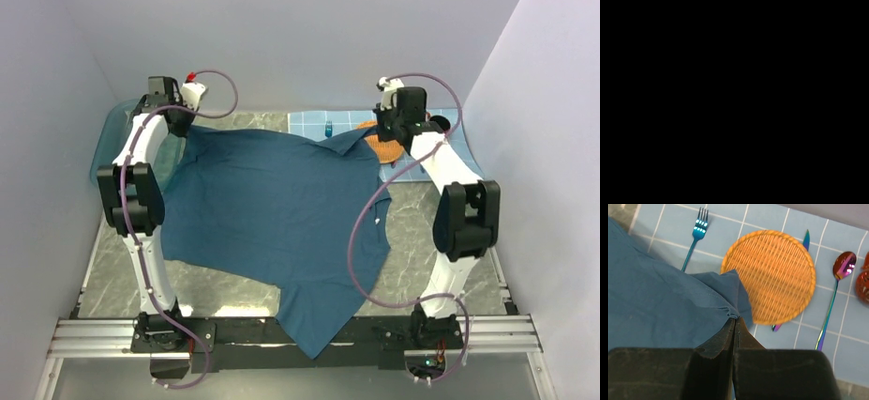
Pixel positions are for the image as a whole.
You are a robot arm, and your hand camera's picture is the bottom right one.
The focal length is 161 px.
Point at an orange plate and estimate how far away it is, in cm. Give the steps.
Position in the image: (775, 275)
Edges: (746, 235), (799, 314)
Size in the image = sqrt((799 - 746)^2 + (314 - 235)^2) = 95 px
Actual size: about 17.8 cm
Distance from the camera = focal length * actual size / size in the image = 161 * 17.8 / 95 = 30.2 cm
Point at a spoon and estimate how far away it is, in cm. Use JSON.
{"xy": [843, 266], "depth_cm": 30.5}
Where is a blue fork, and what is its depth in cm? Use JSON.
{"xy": [695, 234], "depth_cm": 31.5}
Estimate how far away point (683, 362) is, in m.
0.032
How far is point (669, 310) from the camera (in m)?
0.295
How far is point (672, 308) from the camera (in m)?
0.294
